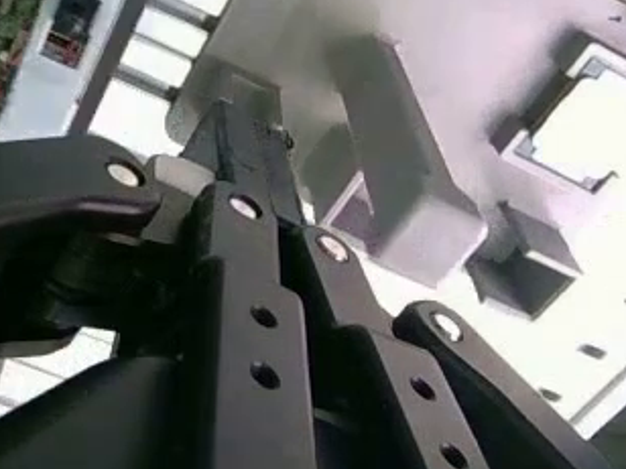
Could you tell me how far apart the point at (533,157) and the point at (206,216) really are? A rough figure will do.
Approx. 304 millimetres
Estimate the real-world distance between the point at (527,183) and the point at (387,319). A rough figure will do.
Approx. 313 millimetres
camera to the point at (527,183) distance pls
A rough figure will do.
Approx. 418 millimetres
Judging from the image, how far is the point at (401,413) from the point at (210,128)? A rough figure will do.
Approx. 86 millimetres
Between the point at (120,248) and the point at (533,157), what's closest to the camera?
The point at (120,248)
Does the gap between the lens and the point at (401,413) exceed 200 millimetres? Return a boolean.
False
